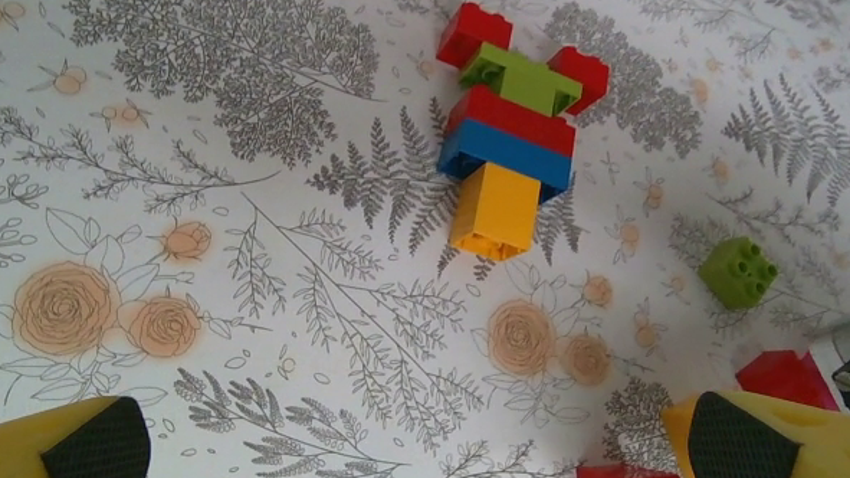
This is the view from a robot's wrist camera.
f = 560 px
Q: Which side edge of the frame is the small green brick @ (738, 272) closest to: left or right?
A. left
B. right
A: B
Q: For a narrow frame that holds only half the photo, right or left, which half should go in so the small green brick @ (738, 272) is excluded?
A. left
B. right
A: A
